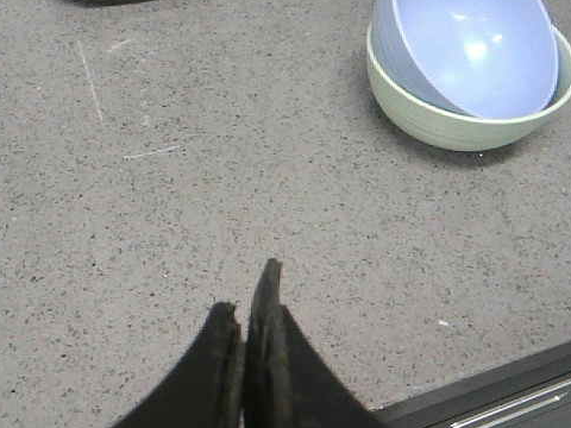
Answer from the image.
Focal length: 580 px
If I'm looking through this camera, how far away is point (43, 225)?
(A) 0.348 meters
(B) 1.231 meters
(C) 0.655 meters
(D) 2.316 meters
(A) 0.348 meters
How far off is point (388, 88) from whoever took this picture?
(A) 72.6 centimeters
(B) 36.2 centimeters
(B) 36.2 centimeters
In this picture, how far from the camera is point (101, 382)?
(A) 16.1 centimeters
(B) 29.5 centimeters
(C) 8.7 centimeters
(B) 29.5 centimeters
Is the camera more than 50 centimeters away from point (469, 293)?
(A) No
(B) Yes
(A) No
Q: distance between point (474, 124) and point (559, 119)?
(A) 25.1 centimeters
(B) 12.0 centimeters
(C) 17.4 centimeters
(B) 12.0 centimeters
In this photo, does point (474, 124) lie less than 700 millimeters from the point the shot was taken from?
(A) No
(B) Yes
(B) Yes
